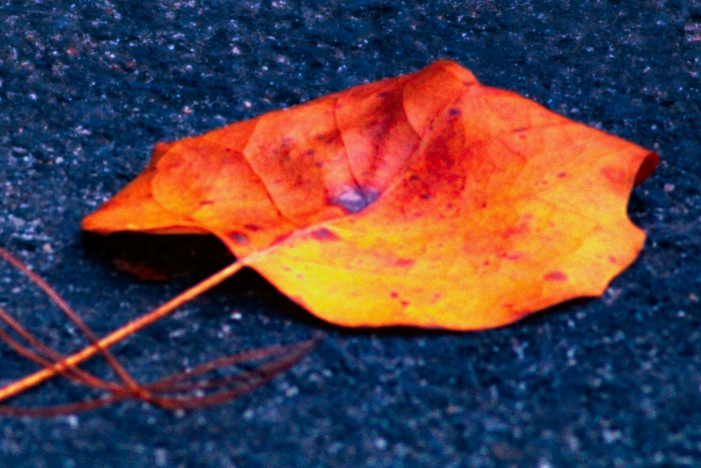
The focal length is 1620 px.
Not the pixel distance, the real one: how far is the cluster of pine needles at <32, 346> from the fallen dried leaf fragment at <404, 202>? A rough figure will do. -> about 7 centimeters
